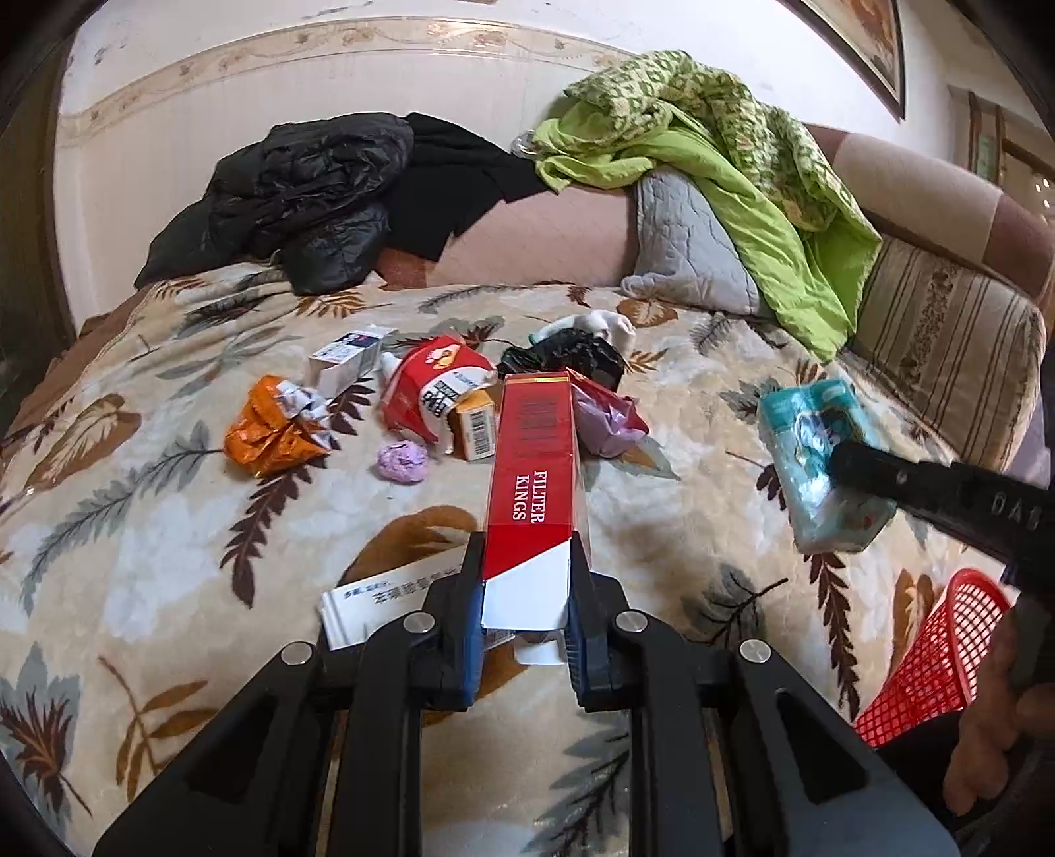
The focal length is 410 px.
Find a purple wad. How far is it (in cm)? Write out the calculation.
Location: (402, 461)
Edges: (402, 440), (402, 484)
Size in pixels = 484 − 440 = 44 px
Real size ≈ 2.8 cm
Distance from the camera = focal length × real size / size in pixels = 410 × 2.8 / 44 = 26.1 cm
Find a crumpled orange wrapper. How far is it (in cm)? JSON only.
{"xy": [273, 432], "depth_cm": 22.6}
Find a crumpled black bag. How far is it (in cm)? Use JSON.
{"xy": [573, 354], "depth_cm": 30.4}
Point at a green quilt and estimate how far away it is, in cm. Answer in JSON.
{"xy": [724, 165], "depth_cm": 58.8}
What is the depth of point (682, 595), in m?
0.202
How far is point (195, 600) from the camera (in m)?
0.150
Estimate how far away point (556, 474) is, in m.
0.113
